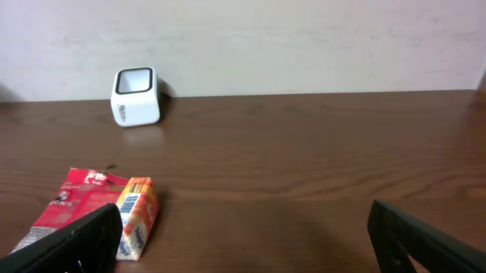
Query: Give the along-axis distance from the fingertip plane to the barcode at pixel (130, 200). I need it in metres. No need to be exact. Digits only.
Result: 0.13
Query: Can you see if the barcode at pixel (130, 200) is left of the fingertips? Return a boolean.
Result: True
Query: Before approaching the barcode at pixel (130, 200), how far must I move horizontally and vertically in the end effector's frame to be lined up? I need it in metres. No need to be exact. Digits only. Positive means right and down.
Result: (-0.11, 0.10)
